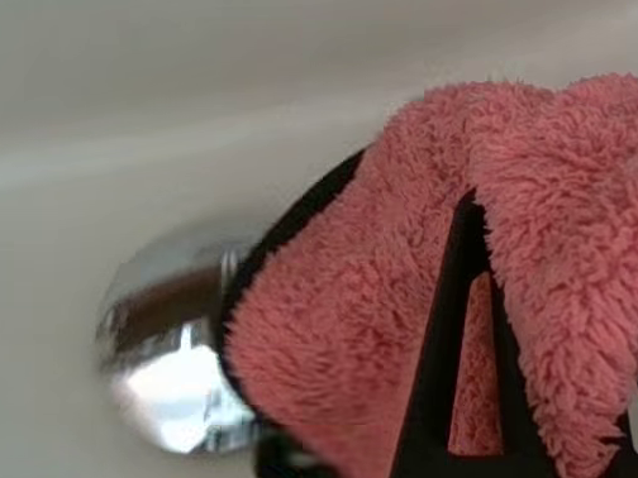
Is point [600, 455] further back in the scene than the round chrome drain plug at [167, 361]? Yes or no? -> No.
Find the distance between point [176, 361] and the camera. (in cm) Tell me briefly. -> In camera coordinates, point [176, 361] has a depth of 22.7 centimeters.
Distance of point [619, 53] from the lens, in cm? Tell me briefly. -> Relative to the camera, point [619, 53] sits at a depth of 23.9 centimeters.
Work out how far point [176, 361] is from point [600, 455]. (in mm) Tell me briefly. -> The distance of point [176, 361] from point [600, 455] is about 163 millimeters.
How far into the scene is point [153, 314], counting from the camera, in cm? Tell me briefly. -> Seen from the camera, point [153, 314] lies at a depth of 23.4 centimeters.
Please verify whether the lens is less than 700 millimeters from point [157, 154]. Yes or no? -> Yes.
